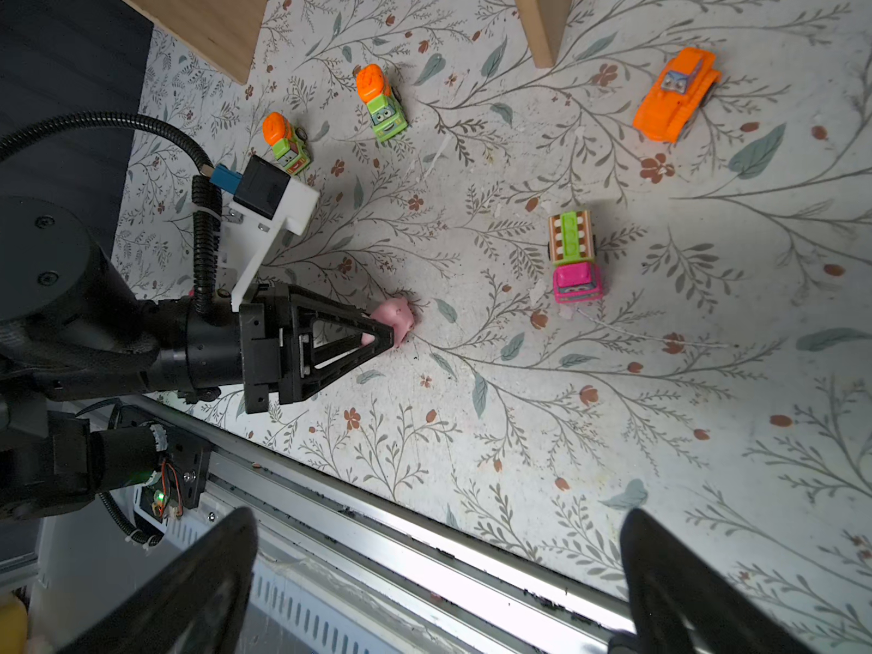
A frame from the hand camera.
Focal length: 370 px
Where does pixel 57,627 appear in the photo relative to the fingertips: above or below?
In the photo, pixel 57,627 is below the fingertips.
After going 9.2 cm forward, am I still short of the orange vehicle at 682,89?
yep
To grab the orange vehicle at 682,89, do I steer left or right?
Right, no doubt.
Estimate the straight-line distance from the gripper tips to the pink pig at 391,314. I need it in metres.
roughly 0.206 m
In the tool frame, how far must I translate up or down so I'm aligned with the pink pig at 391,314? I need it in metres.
Move 0.041 m down.
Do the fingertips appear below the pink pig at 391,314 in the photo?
Yep.
